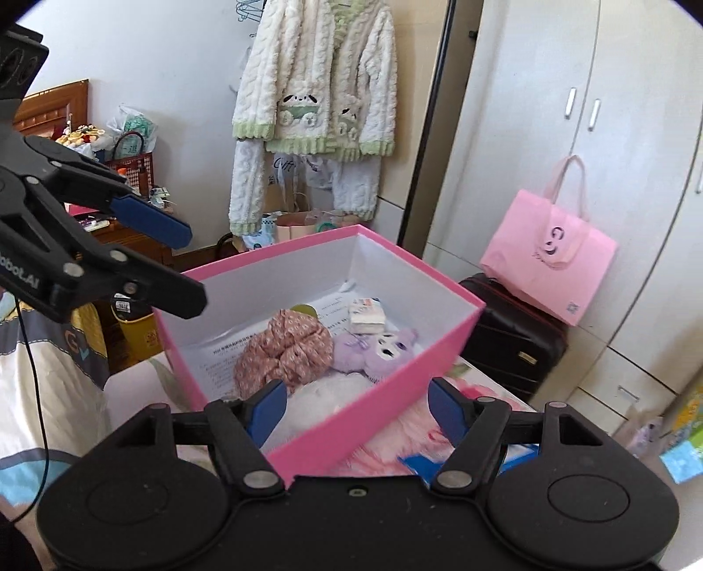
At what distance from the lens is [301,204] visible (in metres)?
1.603

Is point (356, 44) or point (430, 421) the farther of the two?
point (356, 44)

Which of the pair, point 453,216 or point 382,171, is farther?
point 382,171

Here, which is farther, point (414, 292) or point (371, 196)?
point (371, 196)

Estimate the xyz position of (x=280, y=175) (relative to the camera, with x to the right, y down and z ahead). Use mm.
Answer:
(-362, -655, 1451)

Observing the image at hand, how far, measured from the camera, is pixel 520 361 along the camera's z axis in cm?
76.5

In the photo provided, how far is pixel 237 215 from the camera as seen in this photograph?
1.005m

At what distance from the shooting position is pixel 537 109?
2.188ft

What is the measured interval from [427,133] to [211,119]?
105.8 centimetres

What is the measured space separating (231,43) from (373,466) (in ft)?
5.261

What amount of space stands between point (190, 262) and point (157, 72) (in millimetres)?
966

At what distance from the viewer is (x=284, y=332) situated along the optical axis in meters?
0.337

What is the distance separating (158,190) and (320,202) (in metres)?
0.751

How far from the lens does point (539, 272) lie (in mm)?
737

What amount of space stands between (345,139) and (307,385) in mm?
907

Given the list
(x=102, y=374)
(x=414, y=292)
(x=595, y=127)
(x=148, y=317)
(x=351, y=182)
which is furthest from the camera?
(x=351, y=182)

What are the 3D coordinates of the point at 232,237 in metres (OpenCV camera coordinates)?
(-0.644, -0.388, 1.601)

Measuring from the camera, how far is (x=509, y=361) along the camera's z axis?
0.784 metres

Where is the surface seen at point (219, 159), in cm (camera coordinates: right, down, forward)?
(-64.9, -72.5, 135.1)

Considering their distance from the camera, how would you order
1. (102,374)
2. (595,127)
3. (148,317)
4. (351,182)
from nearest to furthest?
(595,127) → (102,374) → (148,317) → (351,182)

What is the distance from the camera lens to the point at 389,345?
0.362 m

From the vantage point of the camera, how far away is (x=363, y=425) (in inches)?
10.01

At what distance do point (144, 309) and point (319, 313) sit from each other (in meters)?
0.843
